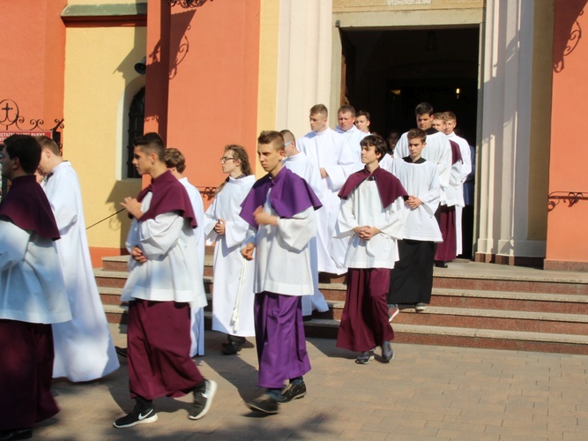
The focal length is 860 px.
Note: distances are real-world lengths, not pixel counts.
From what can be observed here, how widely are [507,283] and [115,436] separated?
5658mm

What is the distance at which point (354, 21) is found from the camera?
13.3 metres

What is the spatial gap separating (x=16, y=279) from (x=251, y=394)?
2.16 metres

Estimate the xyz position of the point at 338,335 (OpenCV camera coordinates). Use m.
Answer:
(0.42, 1.09, 8.12)

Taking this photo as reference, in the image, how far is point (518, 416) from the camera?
20.4 feet

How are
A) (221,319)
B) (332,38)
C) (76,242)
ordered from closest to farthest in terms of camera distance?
(76,242) → (221,319) → (332,38)

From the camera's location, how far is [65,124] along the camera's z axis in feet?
48.4

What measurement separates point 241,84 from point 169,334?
23.0 feet

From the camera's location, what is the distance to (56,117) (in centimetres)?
1464

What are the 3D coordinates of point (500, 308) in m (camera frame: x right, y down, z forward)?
(2.29, 0.97, 9.57)

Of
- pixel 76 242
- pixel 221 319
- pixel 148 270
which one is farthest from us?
pixel 221 319

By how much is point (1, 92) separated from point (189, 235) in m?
9.46

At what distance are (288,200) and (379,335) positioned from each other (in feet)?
7.05

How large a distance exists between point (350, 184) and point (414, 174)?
1.56m

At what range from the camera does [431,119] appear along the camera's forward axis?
1072 centimetres

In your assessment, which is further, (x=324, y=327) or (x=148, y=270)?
(x=324, y=327)

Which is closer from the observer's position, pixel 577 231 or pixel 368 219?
pixel 368 219

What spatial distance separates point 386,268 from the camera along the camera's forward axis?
8.10 m

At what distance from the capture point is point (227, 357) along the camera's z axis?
840 centimetres

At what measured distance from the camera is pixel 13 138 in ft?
18.7

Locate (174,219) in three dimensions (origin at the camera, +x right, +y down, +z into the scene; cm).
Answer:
(-83, -1, 601)

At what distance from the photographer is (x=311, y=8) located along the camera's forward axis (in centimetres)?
1318

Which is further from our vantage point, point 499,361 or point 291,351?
point 499,361
